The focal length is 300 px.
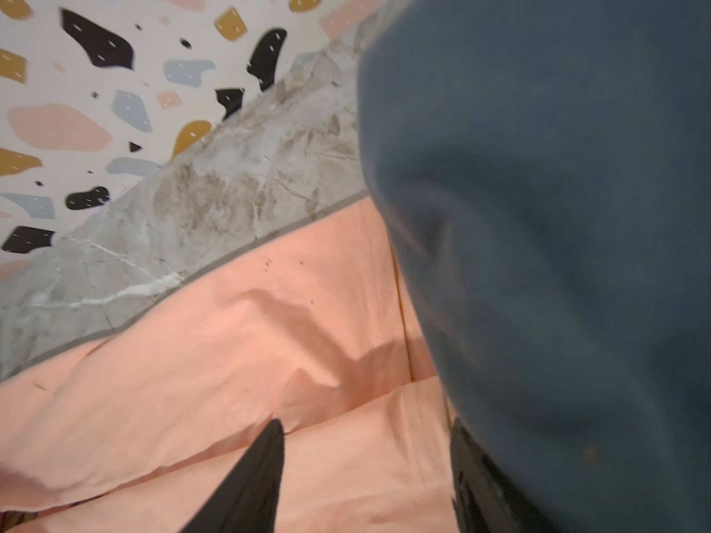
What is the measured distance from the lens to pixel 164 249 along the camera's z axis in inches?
10.79

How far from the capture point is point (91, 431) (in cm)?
26.7

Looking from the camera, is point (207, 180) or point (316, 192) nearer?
point (316, 192)

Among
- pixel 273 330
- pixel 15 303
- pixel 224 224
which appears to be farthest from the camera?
pixel 15 303

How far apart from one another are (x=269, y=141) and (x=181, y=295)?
140 millimetres

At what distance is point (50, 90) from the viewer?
240 millimetres

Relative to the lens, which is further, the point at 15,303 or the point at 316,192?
the point at 15,303

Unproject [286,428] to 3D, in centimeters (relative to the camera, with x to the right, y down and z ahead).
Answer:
(-4.4, 9.9, 19.7)

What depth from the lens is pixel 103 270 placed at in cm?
30.2

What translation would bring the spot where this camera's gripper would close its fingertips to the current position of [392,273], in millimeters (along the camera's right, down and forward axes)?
(21, -45, 94)

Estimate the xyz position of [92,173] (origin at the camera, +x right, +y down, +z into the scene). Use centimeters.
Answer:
(-26.5, -8.9, 31.3)

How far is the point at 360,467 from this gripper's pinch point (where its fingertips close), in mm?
93

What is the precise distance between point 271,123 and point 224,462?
243 millimetres

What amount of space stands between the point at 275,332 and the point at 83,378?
209mm

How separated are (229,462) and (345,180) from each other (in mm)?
199

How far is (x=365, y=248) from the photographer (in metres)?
0.199

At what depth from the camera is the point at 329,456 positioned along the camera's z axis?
17.5 centimetres

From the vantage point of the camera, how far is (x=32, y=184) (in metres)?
0.303

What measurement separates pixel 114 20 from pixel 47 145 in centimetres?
13.5

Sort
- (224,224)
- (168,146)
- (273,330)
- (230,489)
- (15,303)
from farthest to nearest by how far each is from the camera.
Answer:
(15,303)
(168,146)
(224,224)
(273,330)
(230,489)

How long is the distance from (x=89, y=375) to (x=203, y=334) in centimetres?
13.5

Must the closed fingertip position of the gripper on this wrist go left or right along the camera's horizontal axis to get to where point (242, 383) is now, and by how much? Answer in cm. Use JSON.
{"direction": "left", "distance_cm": 8.3}

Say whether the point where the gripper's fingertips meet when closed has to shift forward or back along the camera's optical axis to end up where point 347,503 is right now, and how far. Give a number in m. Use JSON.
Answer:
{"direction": "forward", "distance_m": 0.080}

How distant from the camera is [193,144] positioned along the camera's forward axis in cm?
28.5

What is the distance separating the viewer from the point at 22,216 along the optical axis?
332 mm

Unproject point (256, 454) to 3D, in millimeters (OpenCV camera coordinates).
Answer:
(-25, 45, 79)

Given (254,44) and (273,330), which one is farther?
(254,44)
